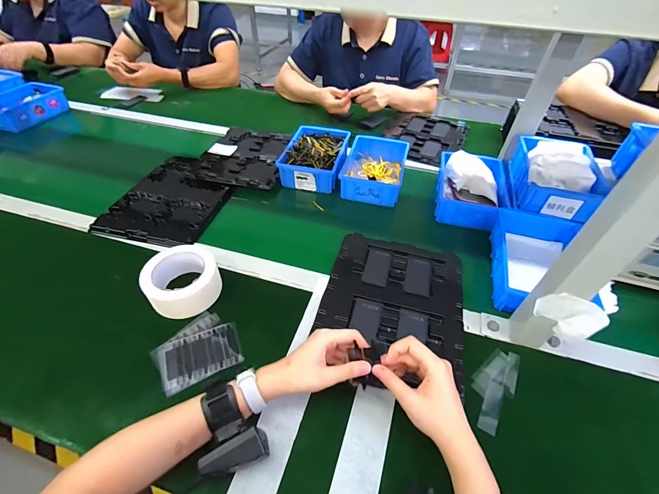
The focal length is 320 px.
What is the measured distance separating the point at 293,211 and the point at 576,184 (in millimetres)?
587

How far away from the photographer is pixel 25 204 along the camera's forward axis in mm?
716

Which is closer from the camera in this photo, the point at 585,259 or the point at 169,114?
the point at 585,259

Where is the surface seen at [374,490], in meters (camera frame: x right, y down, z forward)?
(0.050, 0.274, 0.358)

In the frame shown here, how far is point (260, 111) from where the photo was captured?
3.373 ft

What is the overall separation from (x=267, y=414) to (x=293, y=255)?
16.56 inches

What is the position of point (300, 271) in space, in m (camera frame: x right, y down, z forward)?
(-0.052, 0.045, 0.580)

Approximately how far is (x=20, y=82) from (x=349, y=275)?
4.023 ft

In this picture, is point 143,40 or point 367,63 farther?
point 143,40

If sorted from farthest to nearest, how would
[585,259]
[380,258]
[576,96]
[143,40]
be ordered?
[143,40] > [576,96] > [380,258] > [585,259]

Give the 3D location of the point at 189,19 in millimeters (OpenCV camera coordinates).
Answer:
(-515, -835, 1168)

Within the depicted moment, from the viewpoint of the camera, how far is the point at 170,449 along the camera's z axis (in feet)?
1.110

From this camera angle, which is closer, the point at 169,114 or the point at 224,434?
the point at 224,434

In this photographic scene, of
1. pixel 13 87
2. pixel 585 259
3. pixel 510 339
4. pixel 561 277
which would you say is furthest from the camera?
pixel 13 87

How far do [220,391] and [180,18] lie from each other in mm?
1359

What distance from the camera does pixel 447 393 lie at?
337mm

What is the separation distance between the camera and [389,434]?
40.0 cm

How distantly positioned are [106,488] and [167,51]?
1404 millimetres

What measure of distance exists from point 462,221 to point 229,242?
0.521m

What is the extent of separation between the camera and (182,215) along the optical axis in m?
0.679

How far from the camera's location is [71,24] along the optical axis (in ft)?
4.185

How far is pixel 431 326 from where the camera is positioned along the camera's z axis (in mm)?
498

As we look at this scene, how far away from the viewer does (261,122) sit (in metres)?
1.009
